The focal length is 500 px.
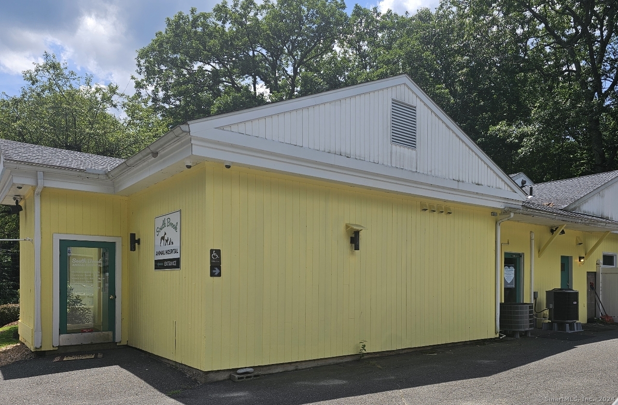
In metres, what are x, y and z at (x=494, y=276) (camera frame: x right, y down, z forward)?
(4.09, 1.63, 10.95)

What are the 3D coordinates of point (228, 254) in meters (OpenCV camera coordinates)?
(-1.10, 0.72, 6.80)

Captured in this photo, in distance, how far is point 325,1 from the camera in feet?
112

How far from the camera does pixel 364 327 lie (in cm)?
834

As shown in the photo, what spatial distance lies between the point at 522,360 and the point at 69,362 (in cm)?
737

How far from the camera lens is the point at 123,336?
29.8 feet

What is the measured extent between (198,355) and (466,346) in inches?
229

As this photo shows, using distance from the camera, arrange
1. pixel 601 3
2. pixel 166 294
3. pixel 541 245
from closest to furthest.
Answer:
1. pixel 166 294
2. pixel 541 245
3. pixel 601 3

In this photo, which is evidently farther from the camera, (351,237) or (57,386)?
(351,237)

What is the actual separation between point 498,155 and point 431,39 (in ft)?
28.3

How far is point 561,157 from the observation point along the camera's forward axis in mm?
28672

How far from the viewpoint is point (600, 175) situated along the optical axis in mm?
17828

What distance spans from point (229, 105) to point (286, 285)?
77.0 ft

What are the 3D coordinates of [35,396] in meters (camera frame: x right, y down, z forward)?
(-3.26, 2.32, 5.94)

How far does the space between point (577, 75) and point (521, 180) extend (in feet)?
42.4

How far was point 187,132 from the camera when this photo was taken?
6.20 metres

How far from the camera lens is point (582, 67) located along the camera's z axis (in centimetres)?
2912

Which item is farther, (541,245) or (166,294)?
(541,245)

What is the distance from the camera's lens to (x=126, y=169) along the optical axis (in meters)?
8.08

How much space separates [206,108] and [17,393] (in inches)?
1077

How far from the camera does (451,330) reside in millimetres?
9859

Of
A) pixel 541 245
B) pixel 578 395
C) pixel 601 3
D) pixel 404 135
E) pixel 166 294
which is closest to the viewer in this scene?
pixel 578 395

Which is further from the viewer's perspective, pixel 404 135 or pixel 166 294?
pixel 404 135
